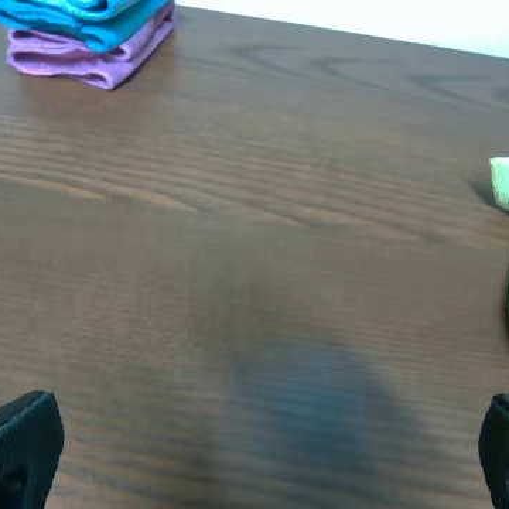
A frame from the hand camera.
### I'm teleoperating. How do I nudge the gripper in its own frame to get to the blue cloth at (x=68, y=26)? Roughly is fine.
left: 16 cm, up: 8 cm, forward: 34 cm

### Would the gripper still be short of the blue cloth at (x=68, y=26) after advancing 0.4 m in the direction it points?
no

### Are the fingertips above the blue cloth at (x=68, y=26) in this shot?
no

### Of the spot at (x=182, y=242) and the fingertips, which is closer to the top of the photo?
the spot at (x=182, y=242)

